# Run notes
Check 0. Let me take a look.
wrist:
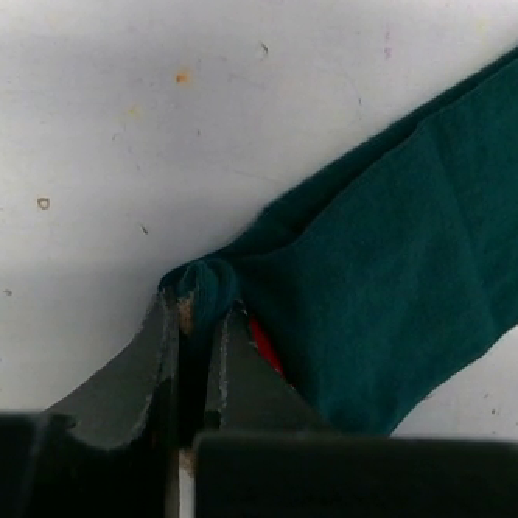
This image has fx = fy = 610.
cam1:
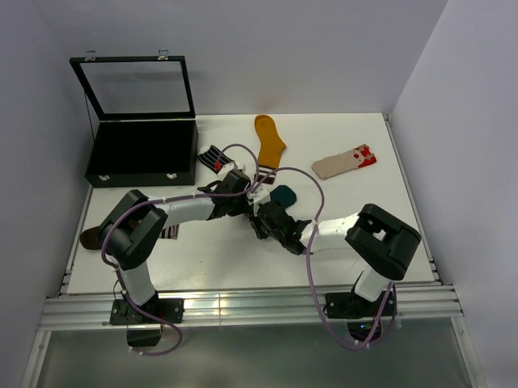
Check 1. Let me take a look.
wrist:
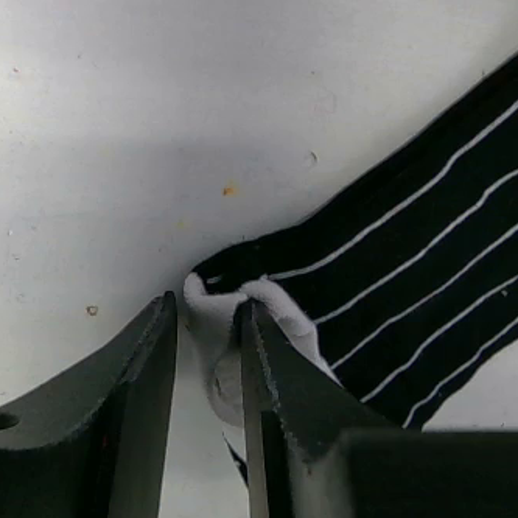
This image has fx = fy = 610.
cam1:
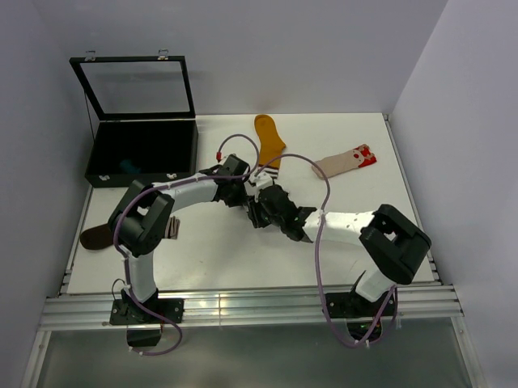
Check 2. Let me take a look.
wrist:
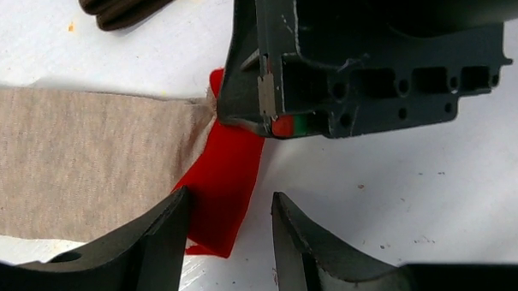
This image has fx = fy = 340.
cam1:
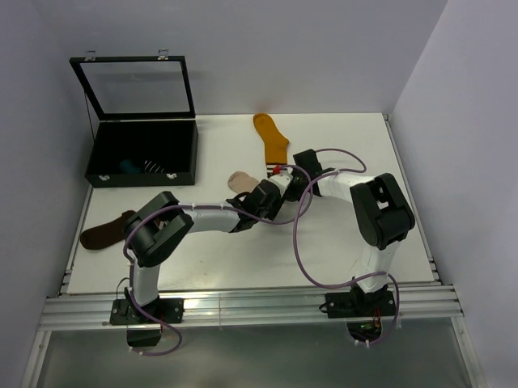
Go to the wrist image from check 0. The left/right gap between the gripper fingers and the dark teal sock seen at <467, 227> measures 0.077 m to the right.
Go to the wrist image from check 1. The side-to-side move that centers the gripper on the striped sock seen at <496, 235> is 0.077 m to the right.
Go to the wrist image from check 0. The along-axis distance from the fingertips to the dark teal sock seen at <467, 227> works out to 0.039 m.
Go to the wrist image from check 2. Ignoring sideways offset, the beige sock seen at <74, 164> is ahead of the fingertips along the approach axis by 0.031 m.
